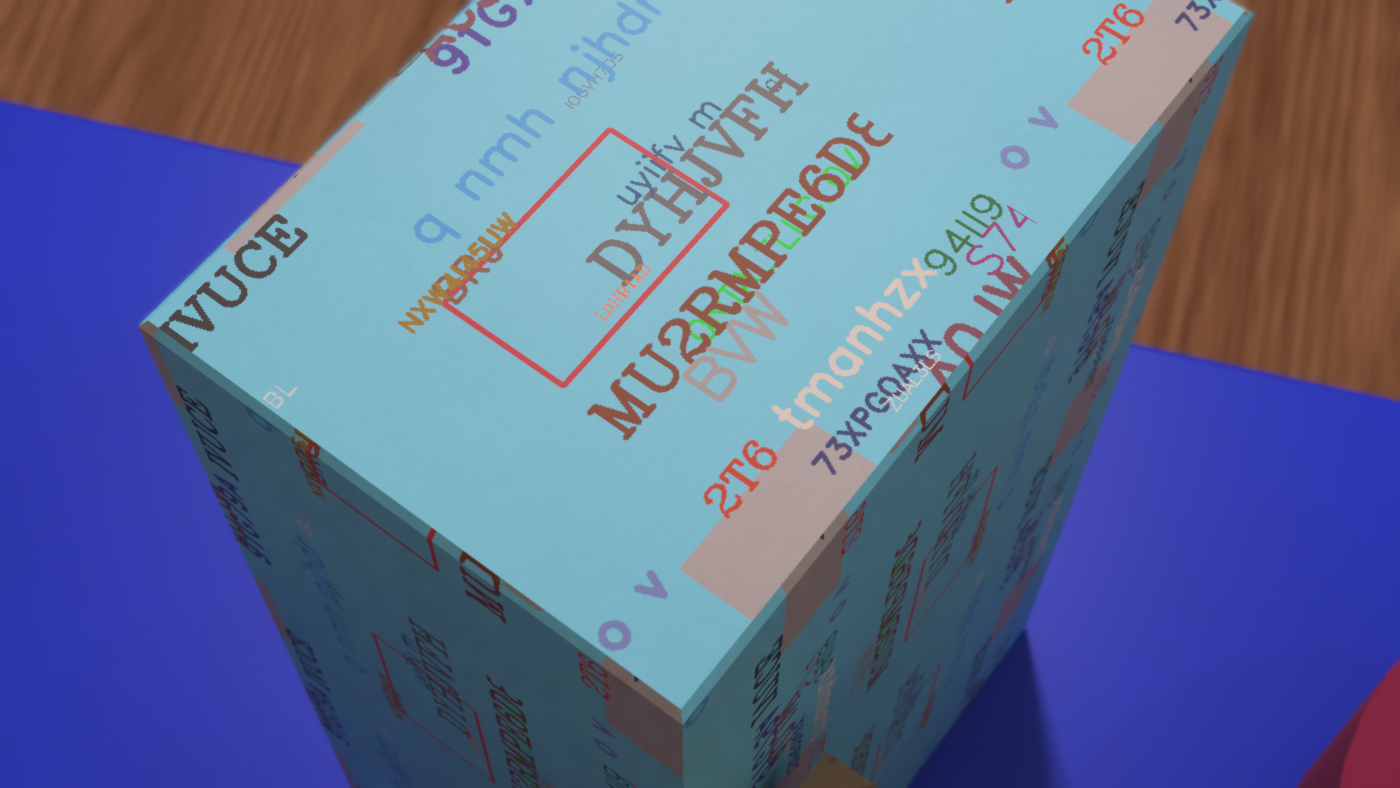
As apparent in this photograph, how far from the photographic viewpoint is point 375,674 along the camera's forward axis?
0.25 m

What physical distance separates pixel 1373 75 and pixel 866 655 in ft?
3.75

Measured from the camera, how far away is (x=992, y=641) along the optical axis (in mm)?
333

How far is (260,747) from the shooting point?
351 millimetres

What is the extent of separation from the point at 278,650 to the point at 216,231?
86 mm

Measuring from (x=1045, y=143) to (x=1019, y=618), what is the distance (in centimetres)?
15.4

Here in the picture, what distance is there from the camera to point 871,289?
0.20m

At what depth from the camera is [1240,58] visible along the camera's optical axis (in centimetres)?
129.5

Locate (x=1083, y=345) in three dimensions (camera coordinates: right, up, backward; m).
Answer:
(0.044, 0.006, -0.243)

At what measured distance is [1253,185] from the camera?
1.25m

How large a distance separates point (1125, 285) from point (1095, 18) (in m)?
0.04

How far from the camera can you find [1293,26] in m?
1.31

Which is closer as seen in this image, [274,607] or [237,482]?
[237,482]

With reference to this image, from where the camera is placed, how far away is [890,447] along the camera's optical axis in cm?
19.1

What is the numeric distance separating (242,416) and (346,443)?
0.01 m

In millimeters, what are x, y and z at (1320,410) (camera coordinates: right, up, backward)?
(112, -3, -381)

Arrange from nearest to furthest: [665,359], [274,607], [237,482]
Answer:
[665,359] → [237,482] → [274,607]

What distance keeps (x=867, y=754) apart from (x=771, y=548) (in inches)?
4.21

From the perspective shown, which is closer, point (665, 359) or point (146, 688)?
point (665, 359)

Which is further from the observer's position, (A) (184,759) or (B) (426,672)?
(A) (184,759)

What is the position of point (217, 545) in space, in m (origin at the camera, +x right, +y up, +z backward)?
(-0.084, -0.026, -0.368)

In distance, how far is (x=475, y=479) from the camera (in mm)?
189

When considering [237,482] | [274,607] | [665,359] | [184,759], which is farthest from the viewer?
[184,759]
